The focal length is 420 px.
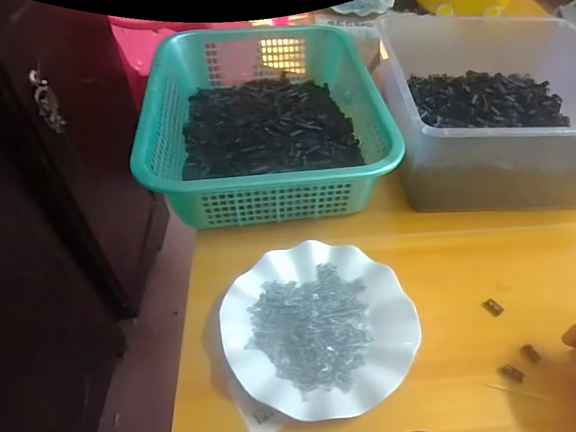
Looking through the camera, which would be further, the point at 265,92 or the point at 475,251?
the point at 265,92

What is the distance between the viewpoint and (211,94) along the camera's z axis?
2.300ft

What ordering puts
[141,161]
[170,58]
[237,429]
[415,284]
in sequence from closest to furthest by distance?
[237,429], [141,161], [415,284], [170,58]

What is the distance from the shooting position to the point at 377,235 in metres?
0.594

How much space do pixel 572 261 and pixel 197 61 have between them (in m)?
0.616

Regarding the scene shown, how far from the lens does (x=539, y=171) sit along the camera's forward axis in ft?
1.558

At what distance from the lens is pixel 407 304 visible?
0.414m

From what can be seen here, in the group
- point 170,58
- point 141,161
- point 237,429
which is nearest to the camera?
point 237,429

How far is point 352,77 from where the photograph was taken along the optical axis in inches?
24.45

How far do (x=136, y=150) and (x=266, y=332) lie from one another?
0.794 feet

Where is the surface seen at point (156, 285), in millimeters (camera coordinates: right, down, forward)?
(-322, 172, 1056)

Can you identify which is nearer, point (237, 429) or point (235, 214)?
point (237, 429)

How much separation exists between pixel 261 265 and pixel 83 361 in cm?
50.0

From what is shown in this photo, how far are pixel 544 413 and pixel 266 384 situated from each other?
0.250 meters

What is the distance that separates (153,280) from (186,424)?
74.2cm

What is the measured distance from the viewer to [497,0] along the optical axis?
88.9 centimetres

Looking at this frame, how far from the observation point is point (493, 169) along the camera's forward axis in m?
0.476

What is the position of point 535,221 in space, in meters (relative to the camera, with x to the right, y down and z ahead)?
(0.326, 0.007, 0.529)

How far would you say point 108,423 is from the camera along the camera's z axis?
33.50 inches

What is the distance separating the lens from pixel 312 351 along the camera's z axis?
0.390 meters

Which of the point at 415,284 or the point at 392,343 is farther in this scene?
the point at 415,284

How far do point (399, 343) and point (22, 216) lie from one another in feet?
1.833

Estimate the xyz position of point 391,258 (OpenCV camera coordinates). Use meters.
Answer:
(0.137, 0.056, 0.543)
